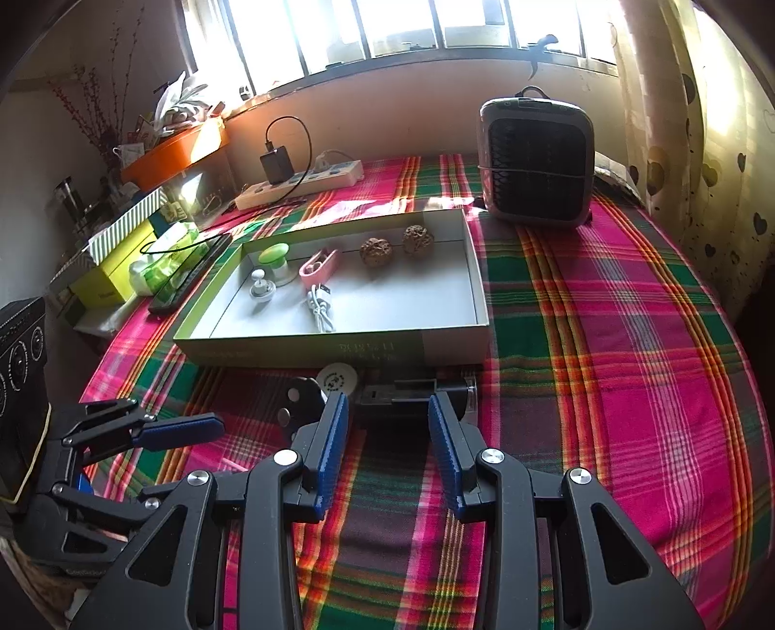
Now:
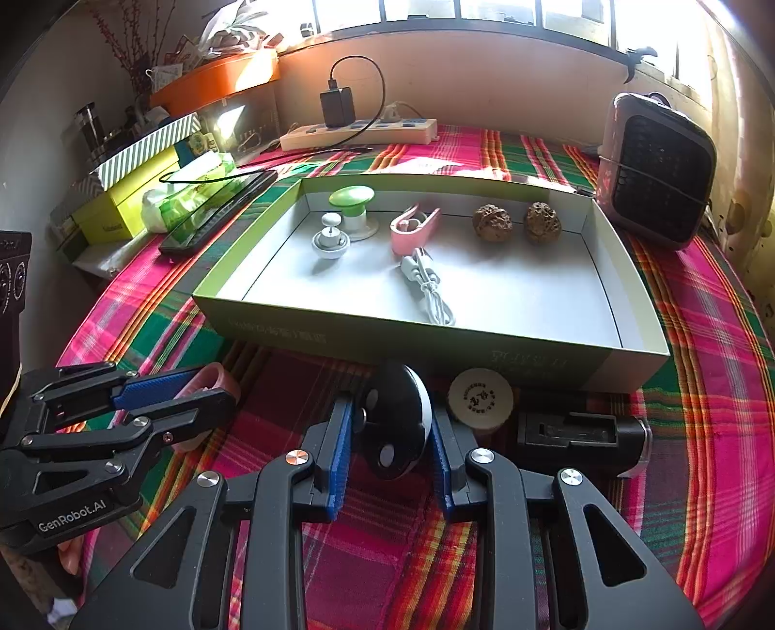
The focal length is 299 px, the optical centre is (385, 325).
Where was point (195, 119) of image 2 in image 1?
[162, 193]
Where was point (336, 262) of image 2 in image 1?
[267, 304]
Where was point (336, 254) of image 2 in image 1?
[266, 298]
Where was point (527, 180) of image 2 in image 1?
[427, 202]
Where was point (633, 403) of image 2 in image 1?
[485, 371]
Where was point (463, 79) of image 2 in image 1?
[382, 115]
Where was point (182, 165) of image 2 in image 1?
[157, 235]
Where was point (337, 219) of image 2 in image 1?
[261, 274]
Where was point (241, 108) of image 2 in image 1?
[199, 175]
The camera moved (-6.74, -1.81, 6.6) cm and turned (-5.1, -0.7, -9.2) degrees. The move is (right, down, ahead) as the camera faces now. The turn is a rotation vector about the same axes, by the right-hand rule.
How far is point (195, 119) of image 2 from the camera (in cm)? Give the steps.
In image 1: (162, 193)
Lens distortion: too large to triangulate
Depth: about 33.7 cm
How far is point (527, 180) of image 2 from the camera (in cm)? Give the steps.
In image 1: (427, 202)
Lens distortion: too large to triangulate
Depth: about 26.6 cm
